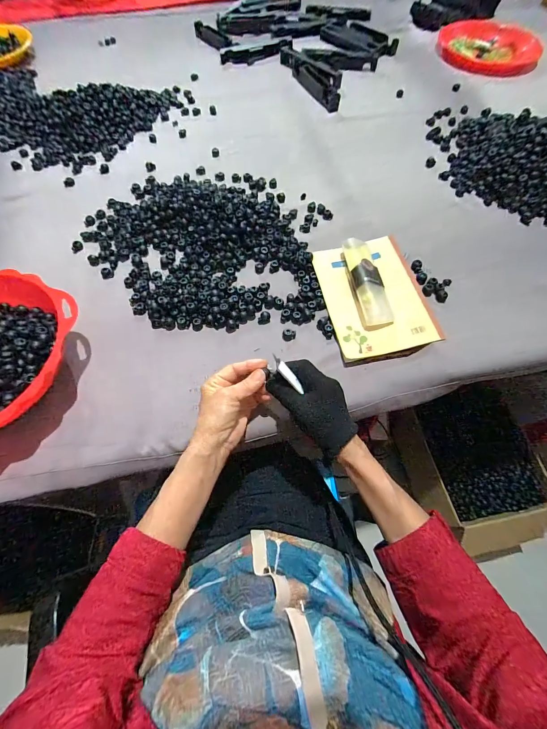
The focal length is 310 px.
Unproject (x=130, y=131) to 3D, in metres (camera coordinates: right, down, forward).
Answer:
(-0.326, -0.531, 0.699)

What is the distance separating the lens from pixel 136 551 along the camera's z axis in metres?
0.288

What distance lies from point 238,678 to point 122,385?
340 mm

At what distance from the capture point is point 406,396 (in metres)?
0.432

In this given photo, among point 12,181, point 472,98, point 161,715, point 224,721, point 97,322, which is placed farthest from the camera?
point 472,98

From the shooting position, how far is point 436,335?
1.408 ft

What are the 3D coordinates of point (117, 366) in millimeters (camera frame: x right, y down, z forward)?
(-223, 4, 441)

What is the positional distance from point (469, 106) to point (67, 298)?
0.971m

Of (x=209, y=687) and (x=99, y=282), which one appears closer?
(x=209, y=687)

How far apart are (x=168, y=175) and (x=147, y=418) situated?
1.688ft

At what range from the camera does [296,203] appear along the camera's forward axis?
23.75 inches

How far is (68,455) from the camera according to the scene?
38.3cm

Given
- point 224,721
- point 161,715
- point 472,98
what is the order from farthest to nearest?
point 472,98
point 161,715
point 224,721

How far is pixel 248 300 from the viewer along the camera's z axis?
18.71 inches

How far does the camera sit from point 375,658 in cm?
24.4

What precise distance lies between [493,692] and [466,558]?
9.3 centimetres

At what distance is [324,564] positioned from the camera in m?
0.330

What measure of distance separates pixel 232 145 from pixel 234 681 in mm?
867

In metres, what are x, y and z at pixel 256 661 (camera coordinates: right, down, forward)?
(-0.013, 0.232, 0.240)

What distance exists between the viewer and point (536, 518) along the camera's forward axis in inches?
26.59

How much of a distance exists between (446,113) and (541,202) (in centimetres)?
34.8

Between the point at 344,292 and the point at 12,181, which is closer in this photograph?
the point at 344,292

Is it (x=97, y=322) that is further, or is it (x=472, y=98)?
(x=472, y=98)
